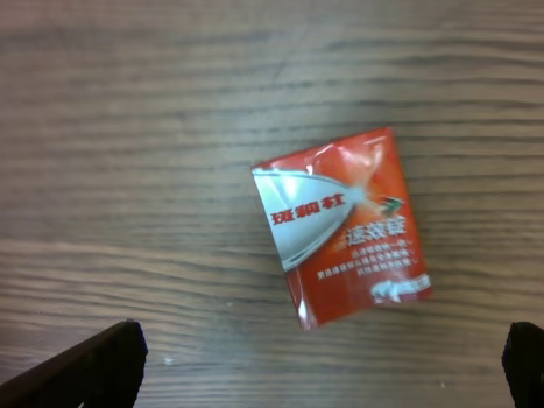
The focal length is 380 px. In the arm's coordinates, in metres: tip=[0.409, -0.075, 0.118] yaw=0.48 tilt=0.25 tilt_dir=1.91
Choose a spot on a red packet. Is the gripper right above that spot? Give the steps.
Red packet: at (331, 188)
Going straight down, the gripper lands at: (313, 241)
Gap right in the image ≈ 0.009 m
Gap up in the image ≈ 0.026 m
Image right, in the arm's axes = (cos(yaw), sin(yaw)) = (cos(0.48), sin(0.48)) = (0.887, 0.462)
Image up, in the arm's axes = (-sin(yaw), cos(yaw)) = (-0.462, 0.887)
Move = gap right × image right + gap up × image up = 0.009 × (0.887, 0.462) + 0.026 × (-0.462, 0.887) = (-0.004, 0.027) m
Target = tip + move = (0.409, -0.075) + (-0.004, 0.027) = (0.405, -0.048) m
Length of the move = √((-0.004)² + 0.027²) = 0.027 m
Lined up (within 0.02 m)? 0.027 ≥ 0.02, so no
